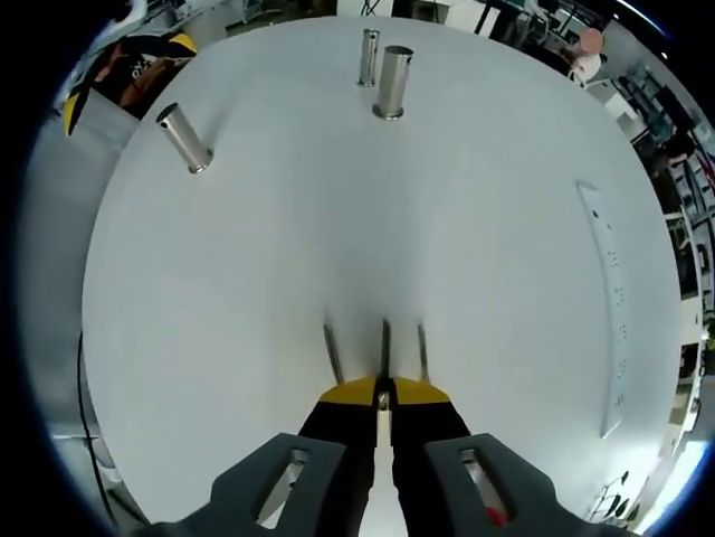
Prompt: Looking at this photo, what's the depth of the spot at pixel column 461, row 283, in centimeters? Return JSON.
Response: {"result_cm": 13.8}

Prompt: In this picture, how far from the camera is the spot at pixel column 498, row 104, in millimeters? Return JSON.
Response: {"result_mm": 192}

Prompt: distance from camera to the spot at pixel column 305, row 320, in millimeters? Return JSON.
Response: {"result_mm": 126}

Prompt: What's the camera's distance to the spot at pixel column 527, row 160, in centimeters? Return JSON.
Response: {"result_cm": 17.2}

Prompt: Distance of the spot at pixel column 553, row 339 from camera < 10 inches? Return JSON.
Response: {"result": true}

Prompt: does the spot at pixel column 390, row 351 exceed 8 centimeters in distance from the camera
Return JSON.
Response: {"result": true}

